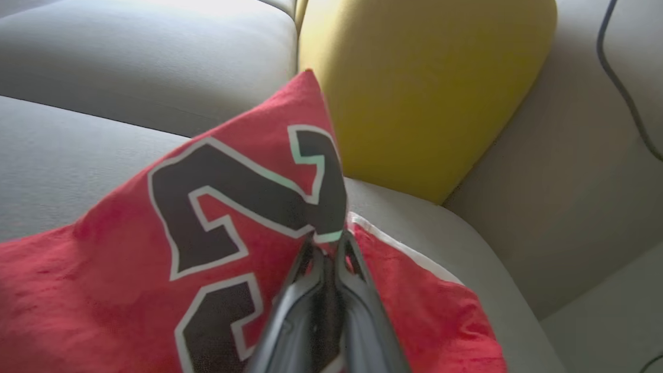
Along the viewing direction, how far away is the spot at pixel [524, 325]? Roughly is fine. Looks like 32 cm.
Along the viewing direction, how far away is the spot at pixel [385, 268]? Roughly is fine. Looks like 22 cm.
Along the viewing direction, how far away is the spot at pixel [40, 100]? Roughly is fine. Looks like 41 cm.
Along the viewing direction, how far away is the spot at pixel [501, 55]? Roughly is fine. Looks like 39 cm.
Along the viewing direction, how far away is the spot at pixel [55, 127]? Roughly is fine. Looks like 29 cm.
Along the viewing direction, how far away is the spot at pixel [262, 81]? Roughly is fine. Looks like 62 cm.
